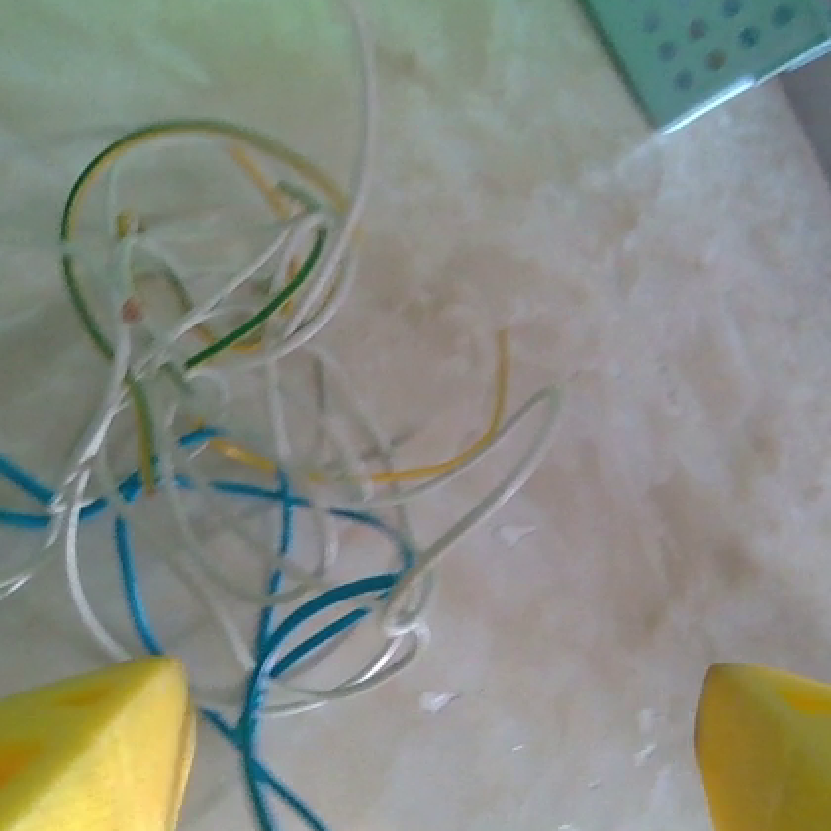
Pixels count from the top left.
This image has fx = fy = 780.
The gap between the jaw tips and the teal basket at (703, 14) is about 32.5 centimetres.
